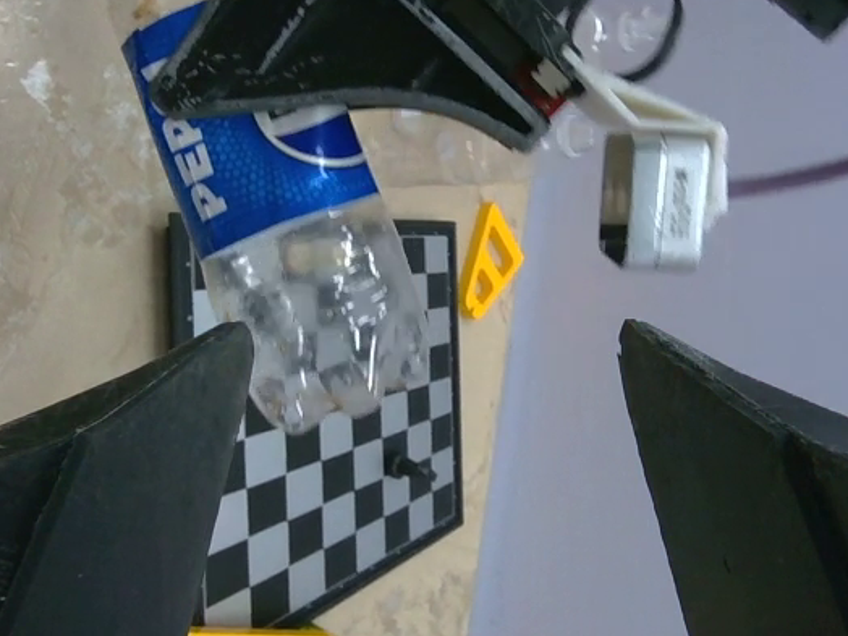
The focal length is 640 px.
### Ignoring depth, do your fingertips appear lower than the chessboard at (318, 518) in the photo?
no

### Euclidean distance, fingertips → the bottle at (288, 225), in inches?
3.0 in

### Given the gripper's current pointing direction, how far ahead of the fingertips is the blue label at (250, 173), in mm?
68 mm

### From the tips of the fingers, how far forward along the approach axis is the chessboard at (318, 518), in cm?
8.2 cm

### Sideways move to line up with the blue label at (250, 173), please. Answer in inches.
2.3 in to the left

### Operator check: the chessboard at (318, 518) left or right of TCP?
left

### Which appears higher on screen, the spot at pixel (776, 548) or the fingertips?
the fingertips

